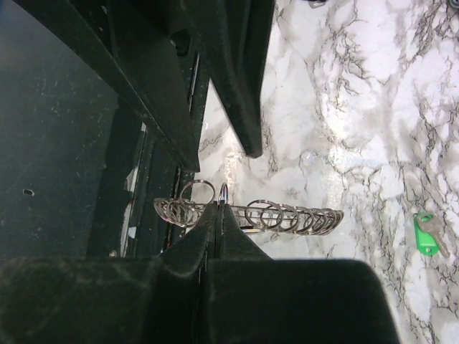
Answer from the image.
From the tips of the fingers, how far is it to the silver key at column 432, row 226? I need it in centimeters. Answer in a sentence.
Distance from the claw tips to the silver key at column 432, row 226 is estimated at 30.2 cm.
